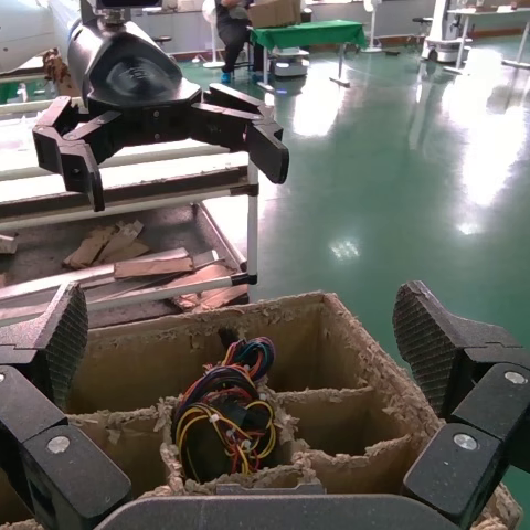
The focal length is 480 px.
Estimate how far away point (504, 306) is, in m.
2.09
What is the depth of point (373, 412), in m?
0.41
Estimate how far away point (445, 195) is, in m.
3.00
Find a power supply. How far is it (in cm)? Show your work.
Location: (226, 414)
Endpoints: (171, 413), (272, 406)
Span in the image = √((272 - 171)² + (413 - 406)²) = 101 px
Actual span ≈ 8.4 cm
Depth = focal length · actual span / span in the image = 480 · 8.4 / 101 = 39.9 cm
